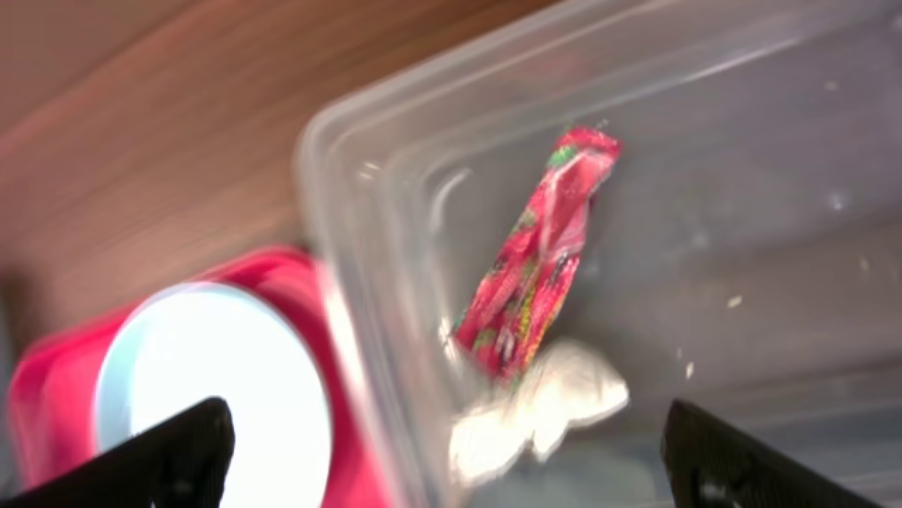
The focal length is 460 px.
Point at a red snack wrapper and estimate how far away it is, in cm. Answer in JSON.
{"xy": [509, 316], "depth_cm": 23.5}
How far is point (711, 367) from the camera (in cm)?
23.3
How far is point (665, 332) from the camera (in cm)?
23.9
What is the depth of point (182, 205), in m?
0.33
